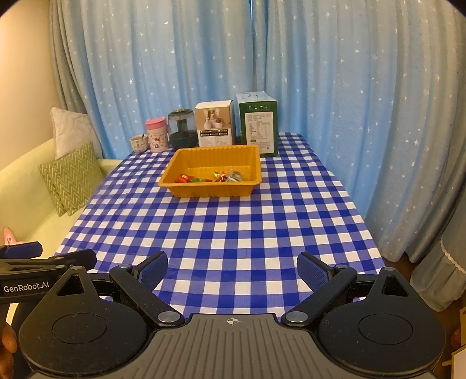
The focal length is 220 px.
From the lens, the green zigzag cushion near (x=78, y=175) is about 1159 mm away.
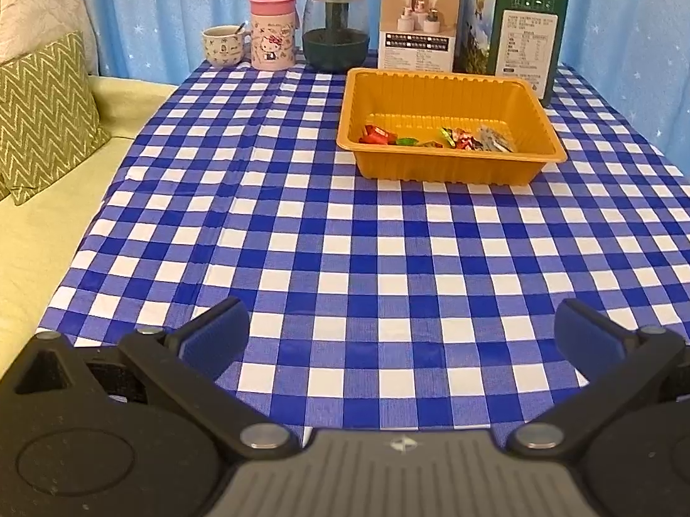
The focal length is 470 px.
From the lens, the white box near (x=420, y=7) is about 751 mm away.
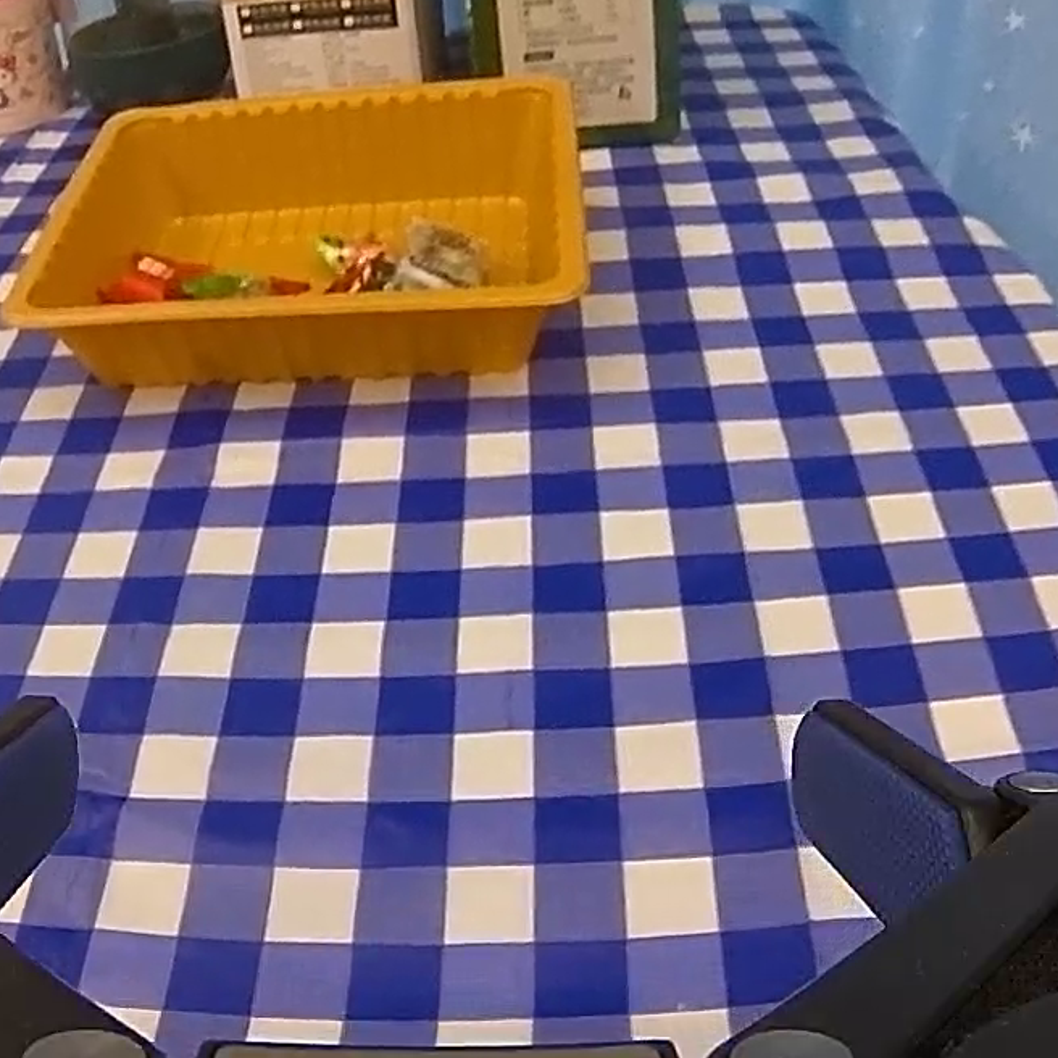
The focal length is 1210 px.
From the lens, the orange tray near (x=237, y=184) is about 698 mm away.
